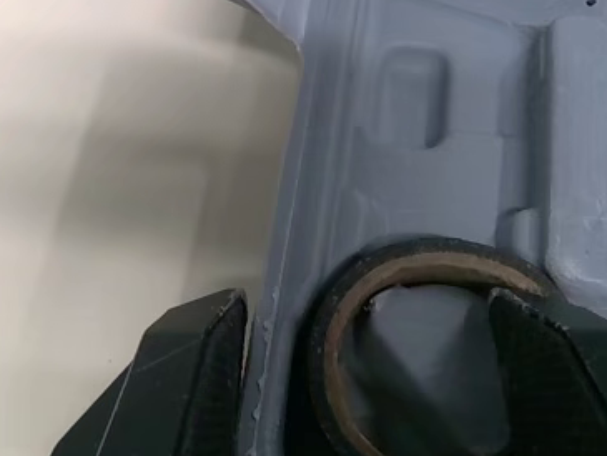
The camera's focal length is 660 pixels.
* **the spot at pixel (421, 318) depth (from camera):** 10.2 cm.
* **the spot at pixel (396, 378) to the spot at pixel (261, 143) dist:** 5.4 cm.
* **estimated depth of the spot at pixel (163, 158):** 12.9 cm.
